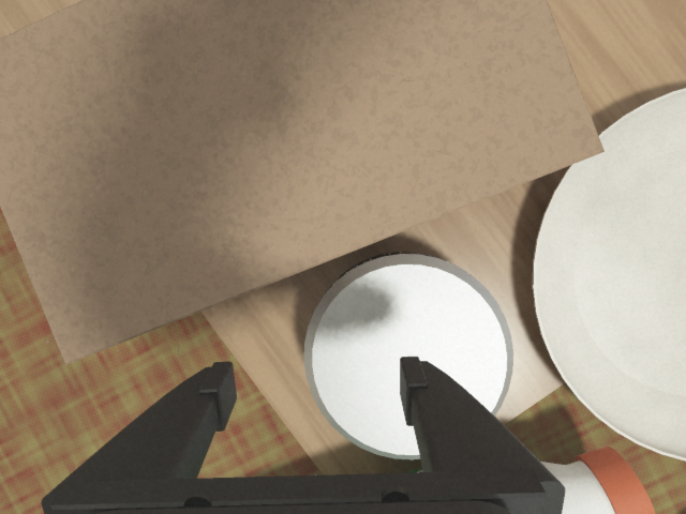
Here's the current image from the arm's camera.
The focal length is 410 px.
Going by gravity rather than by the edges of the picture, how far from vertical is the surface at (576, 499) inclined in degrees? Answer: 45
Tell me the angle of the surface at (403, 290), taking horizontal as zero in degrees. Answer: 0
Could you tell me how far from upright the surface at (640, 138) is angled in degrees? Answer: 68
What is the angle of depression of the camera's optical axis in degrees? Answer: 86
